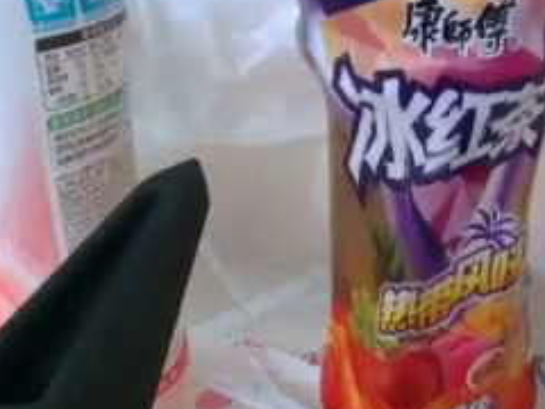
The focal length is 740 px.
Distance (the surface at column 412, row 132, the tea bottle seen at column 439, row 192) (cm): 1.4
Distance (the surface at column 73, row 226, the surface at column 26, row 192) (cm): 1.4
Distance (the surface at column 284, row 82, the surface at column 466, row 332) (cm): 17.0
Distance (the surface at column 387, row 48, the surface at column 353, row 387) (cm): 9.6
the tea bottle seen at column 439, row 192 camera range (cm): 14.5
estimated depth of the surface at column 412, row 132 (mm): 139
